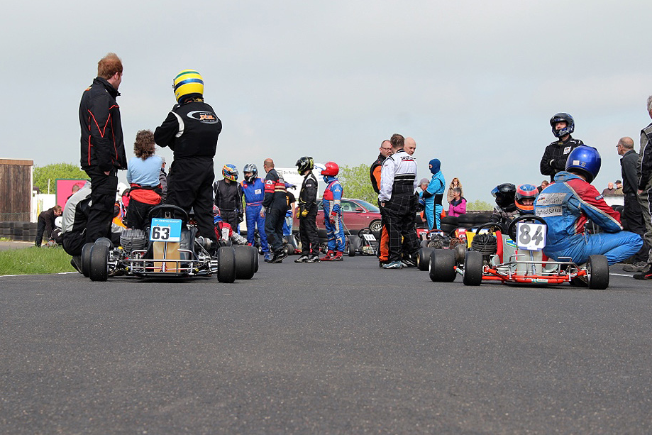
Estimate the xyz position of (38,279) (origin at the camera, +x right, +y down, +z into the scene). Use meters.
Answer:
(-2.89, 0.62, 8.41)

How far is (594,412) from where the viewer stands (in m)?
2.76

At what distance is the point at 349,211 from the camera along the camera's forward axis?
27152 mm

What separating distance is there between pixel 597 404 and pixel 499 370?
60 centimetres

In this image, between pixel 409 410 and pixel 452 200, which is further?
pixel 452 200

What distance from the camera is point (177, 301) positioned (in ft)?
19.7

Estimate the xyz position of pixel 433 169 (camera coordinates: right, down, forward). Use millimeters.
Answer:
(1885, -843, 14580)

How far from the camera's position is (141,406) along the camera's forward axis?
2783 mm

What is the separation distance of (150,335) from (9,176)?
149 feet

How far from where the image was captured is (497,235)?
858cm

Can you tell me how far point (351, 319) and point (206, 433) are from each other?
8.54 feet

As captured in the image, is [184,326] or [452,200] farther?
[452,200]

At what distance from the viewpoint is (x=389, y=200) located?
11.9 m

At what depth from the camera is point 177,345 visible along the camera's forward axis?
13.0 feet

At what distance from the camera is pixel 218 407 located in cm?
276

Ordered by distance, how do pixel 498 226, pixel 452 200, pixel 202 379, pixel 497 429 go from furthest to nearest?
pixel 452 200
pixel 498 226
pixel 202 379
pixel 497 429

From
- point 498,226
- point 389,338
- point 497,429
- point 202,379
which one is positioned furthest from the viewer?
point 498,226

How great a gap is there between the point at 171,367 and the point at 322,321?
1.63 metres

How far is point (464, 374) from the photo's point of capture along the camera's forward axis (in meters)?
3.35

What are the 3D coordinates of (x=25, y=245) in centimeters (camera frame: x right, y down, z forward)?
(-794, 75, 2208)

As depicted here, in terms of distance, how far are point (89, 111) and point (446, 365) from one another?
6.12 m

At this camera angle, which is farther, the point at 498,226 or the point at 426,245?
the point at 426,245

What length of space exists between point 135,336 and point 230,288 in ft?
10.1
